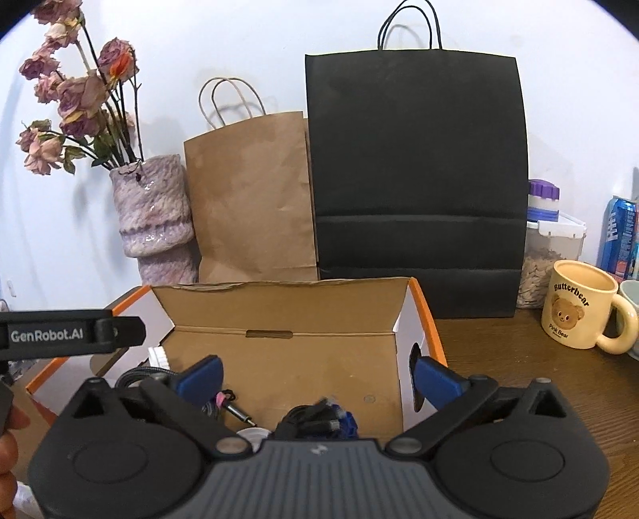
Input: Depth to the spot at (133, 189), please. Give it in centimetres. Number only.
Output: 35.7
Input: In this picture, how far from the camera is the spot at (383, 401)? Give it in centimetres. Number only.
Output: 24.0
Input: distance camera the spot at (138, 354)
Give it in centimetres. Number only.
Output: 29.8
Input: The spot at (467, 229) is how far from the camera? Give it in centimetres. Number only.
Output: 30.2
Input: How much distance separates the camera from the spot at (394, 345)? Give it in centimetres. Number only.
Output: 30.7
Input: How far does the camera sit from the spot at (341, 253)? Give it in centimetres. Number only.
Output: 34.8
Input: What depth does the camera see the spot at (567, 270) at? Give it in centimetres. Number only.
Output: 27.7
